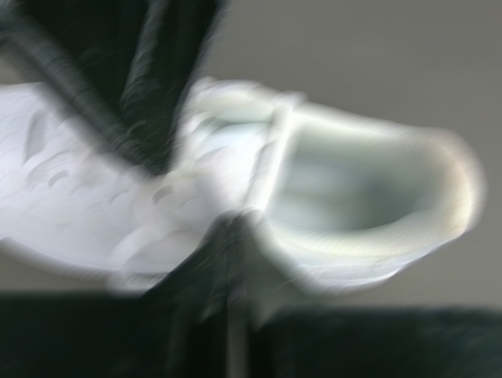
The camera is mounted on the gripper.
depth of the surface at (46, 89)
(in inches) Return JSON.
{"estimate_in": 4.4}
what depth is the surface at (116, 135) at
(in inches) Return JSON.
{"estimate_in": 4.9}
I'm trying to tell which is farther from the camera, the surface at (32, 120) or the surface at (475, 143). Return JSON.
{"estimate": "surface at (475, 143)"}
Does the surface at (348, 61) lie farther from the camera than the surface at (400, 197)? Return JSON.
{"estimate": true}
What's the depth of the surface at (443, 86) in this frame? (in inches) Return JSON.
{"estimate_in": 11.4}
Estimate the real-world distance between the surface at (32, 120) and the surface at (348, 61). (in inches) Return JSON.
{"estimate_in": 8.3}
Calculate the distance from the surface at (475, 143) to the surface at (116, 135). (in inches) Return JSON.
{"estimate_in": 9.8}
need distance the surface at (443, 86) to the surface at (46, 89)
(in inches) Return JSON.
{"estimate_in": 10.5}
